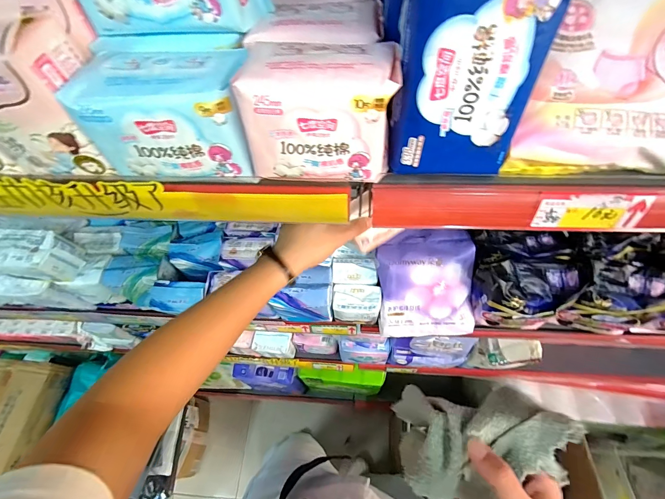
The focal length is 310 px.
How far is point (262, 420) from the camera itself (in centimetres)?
137.9

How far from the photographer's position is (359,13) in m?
0.246

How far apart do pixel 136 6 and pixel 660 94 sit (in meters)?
0.391

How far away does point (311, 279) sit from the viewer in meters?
0.508

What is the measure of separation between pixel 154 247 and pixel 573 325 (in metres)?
0.747

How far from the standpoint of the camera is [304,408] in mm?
1437

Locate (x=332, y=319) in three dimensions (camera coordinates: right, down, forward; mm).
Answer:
(0, 132, 589)

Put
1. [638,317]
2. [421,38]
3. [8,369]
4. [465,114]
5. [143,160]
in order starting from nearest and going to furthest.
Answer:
[421,38]
[465,114]
[143,160]
[638,317]
[8,369]

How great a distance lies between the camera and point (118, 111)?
8.67 inches

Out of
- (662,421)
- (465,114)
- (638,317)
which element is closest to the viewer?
(465,114)

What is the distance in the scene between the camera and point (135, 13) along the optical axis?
236 mm

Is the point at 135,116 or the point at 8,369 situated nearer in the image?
the point at 135,116

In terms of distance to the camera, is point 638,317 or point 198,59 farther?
point 638,317

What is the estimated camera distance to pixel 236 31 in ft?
0.802

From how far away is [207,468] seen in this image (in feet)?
4.370

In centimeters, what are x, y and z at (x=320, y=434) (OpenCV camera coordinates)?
(-5.4, 84.6, 143.5)

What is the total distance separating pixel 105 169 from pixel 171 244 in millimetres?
303

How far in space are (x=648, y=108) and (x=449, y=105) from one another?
0.520ft

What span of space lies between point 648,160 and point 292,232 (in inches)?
12.56

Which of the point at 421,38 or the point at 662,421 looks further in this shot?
the point at 662,421

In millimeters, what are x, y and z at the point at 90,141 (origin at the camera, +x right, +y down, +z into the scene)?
(-192, -85, 250)

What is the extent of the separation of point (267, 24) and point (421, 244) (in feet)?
1.302

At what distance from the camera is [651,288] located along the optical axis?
17.99 inches
